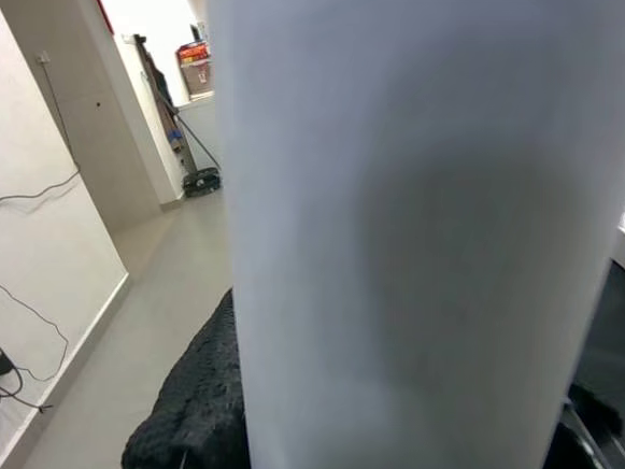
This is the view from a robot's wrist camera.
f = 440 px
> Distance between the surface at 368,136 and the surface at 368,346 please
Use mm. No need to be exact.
approx. 29 millimeters
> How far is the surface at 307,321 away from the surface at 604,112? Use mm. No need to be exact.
approx. 46 millimeters
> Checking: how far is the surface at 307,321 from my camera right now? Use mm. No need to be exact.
approx. 62 millimeters
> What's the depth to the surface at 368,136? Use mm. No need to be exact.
approx. 53 millimeters
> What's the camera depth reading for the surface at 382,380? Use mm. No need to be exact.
approx. 62 millimeters
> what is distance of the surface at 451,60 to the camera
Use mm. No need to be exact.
approx. 50 millimeters
